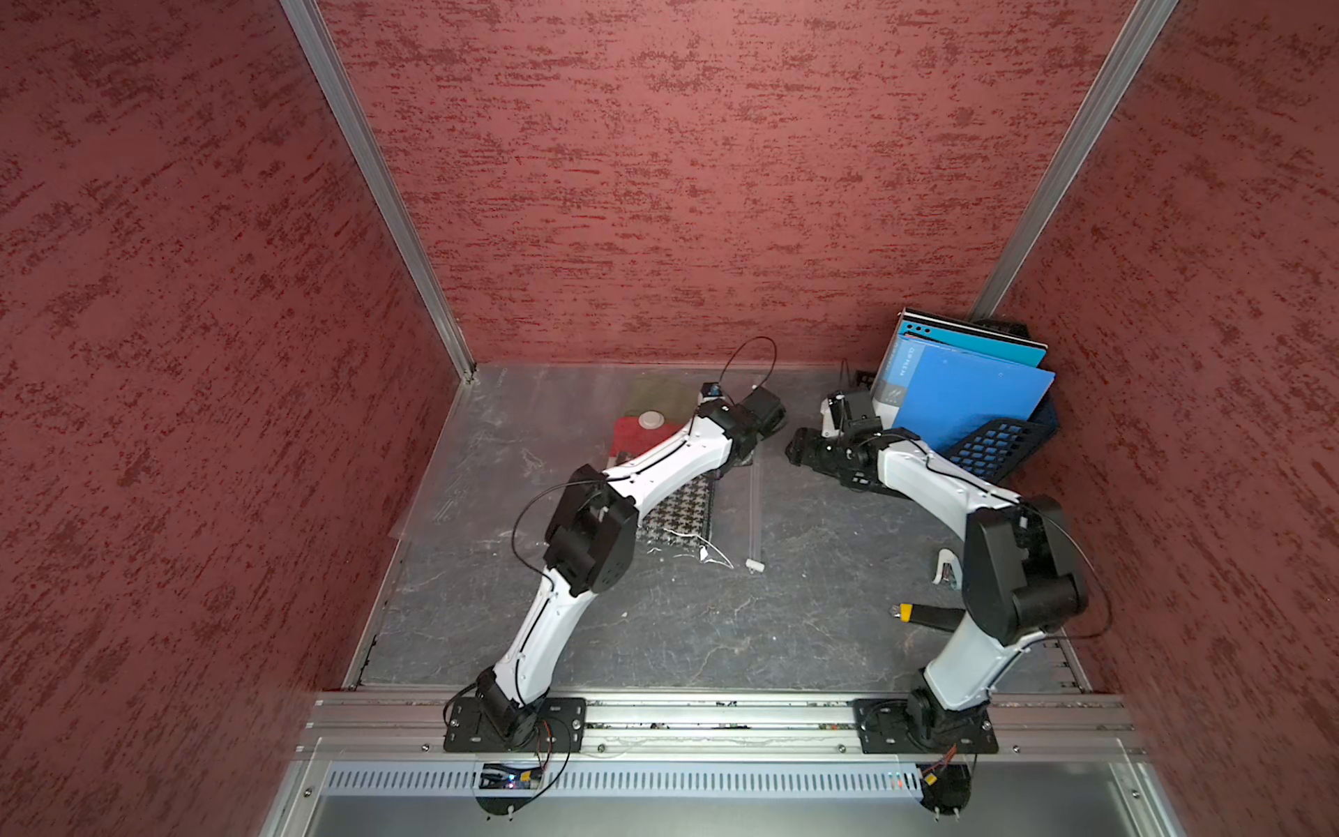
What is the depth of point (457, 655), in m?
0.828
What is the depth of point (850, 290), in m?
1.085
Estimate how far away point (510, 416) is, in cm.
115.1
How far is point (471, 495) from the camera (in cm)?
99.4
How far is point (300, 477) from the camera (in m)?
0.738
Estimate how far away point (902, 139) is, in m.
0.850
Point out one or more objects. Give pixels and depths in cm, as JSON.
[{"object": "teal notebook", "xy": [929, 328], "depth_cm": 87.5}]
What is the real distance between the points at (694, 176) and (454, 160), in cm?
42.3
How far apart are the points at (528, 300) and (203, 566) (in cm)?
71.2
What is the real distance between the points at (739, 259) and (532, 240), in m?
0.415
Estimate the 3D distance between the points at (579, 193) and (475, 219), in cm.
21.7
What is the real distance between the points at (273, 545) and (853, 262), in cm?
108.8
